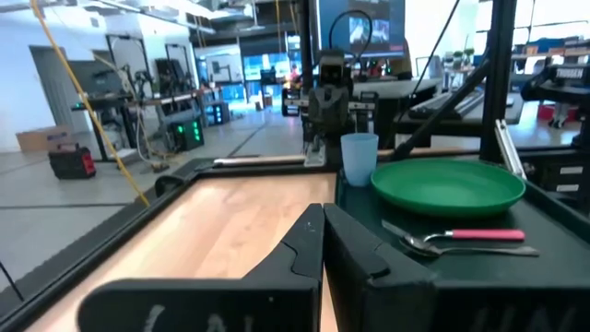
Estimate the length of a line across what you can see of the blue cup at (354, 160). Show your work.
Actual span ≈ 7.1 cm
Edge pixels: (343, 160), (376, 160)
Span in the image = 376 − 343 = 33 px
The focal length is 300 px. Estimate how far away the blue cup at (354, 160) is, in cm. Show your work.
Depth = focal length × actual span / span in the image = 300 × 7.1 / 33 = 64.5 cm
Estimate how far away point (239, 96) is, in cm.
575.4
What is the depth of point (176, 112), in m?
5.141
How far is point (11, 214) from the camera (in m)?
2.914
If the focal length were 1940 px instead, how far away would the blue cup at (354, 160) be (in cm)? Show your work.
Depth = focal length × actual span / span in the image = 1940 × 7.1 / 33 = 417.4 cm
